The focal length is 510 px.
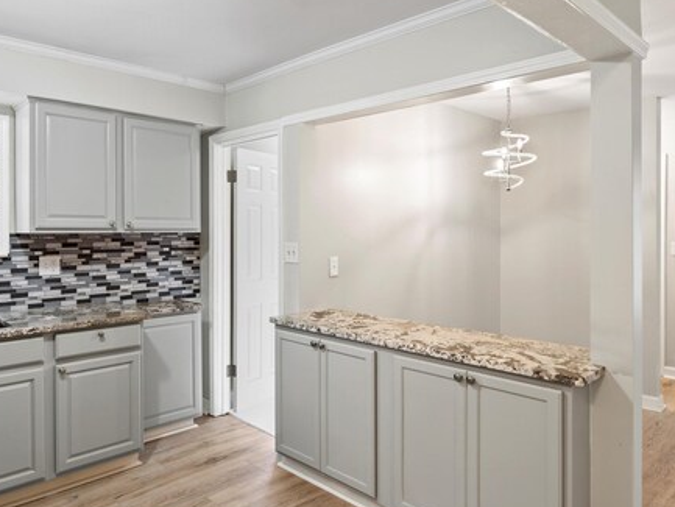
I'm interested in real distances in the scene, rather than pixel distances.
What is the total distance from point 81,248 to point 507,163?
3.29 m

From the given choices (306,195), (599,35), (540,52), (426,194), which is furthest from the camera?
(426,194)

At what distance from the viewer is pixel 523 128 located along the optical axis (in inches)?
204

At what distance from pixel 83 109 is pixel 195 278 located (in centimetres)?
150

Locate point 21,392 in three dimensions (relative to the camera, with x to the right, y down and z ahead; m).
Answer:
(-1.61, 0.71, 2.48)

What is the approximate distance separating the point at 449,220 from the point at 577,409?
2.63 m

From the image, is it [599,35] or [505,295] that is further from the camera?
[505,295]

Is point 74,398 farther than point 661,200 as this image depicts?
No

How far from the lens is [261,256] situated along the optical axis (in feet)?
13.4

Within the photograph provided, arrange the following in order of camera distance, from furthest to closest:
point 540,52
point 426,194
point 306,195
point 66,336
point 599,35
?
point 426,194, point 306,195, point 66,336, point 540,52, point 599,35

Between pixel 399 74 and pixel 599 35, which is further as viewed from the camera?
pixel 399 74

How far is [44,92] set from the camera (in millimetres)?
2756

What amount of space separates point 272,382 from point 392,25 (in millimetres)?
2871

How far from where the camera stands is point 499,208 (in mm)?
5293

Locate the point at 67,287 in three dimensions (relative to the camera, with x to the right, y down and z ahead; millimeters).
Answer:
(-1769, 225, 3190)

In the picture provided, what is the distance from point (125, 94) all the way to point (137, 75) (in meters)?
0.16

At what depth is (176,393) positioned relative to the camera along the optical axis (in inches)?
136

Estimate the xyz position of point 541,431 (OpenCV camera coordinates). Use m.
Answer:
(0.74, 0.65, 2.02)

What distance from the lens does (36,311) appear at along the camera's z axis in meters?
3.02

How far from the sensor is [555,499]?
79.1 inches

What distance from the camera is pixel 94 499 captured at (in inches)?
103

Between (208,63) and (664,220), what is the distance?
174 inches

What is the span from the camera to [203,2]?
2.28m
